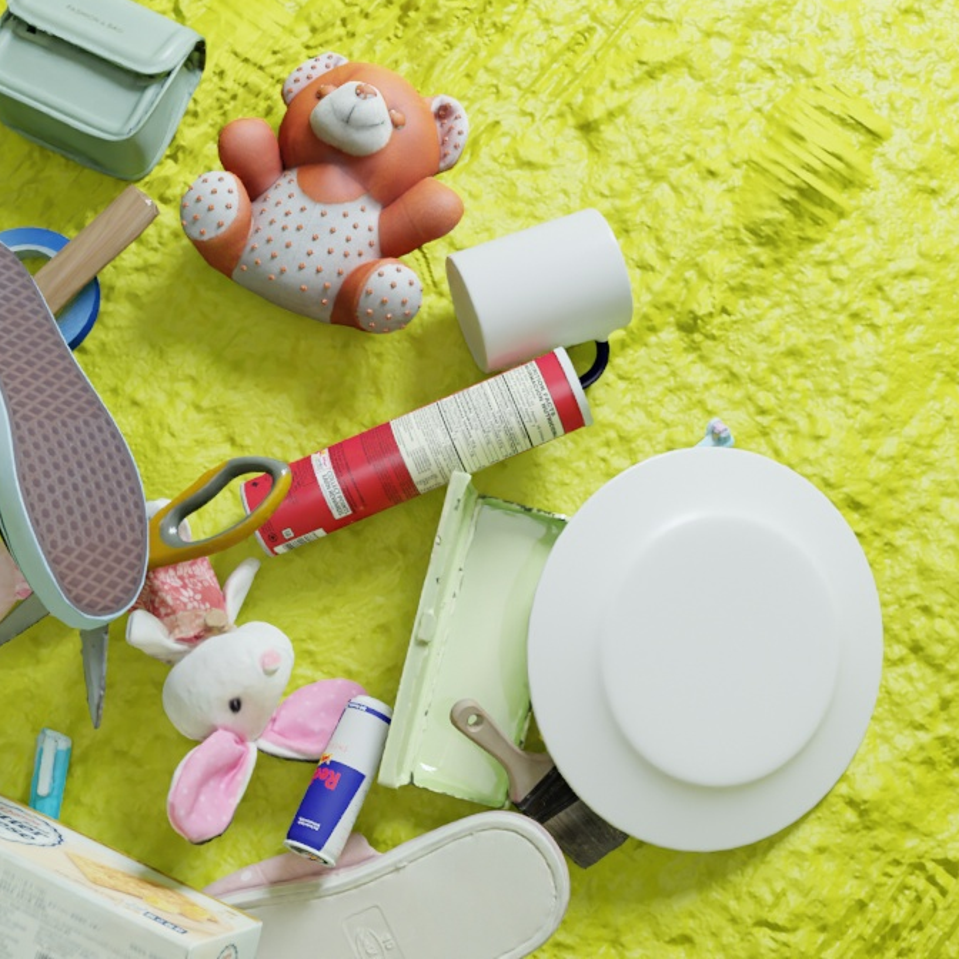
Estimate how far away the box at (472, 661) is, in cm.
79.7
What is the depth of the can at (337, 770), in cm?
75.4
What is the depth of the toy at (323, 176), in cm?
83.2
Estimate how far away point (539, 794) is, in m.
0.767
